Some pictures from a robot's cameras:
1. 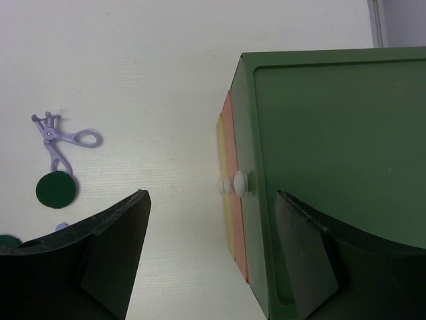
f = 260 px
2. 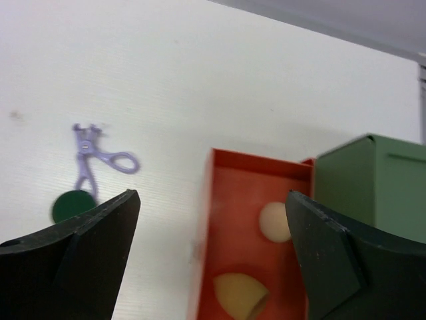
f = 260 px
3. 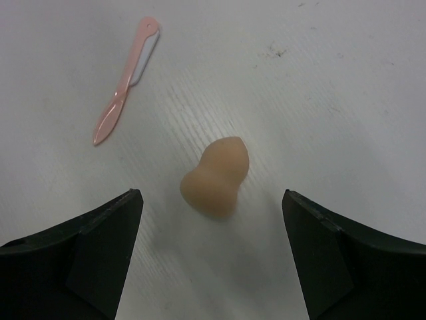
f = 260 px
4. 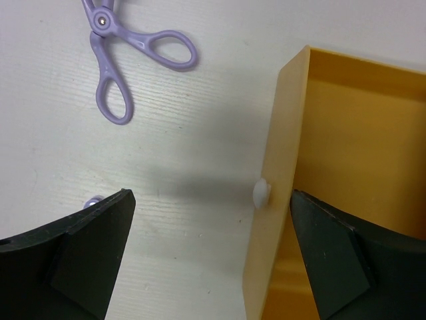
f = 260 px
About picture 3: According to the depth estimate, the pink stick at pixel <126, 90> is 20 cm from the camera.
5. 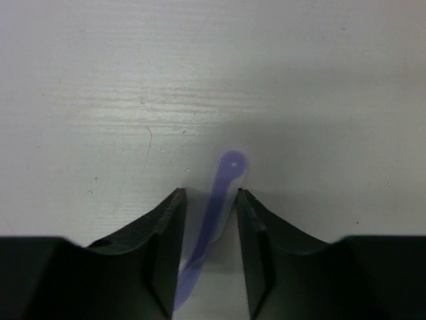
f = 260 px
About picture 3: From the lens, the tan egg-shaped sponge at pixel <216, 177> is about 16 cm away.
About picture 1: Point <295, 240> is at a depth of 11 cm.
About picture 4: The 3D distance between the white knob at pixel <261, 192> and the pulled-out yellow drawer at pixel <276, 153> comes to 3 cm.
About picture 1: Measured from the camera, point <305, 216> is 10 cm away.
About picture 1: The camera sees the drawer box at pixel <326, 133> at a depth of 19 cm.
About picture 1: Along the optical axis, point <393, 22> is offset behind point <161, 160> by 7 cm.
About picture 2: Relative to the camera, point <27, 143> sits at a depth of 33 cm.
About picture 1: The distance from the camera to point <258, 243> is 19 cm.
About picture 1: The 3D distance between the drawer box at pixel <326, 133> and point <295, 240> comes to 10 cm.
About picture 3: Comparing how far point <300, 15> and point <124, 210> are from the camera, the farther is point <300, 15>.
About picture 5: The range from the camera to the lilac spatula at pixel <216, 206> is 15 cm.
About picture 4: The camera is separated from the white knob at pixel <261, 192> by 18 cm.
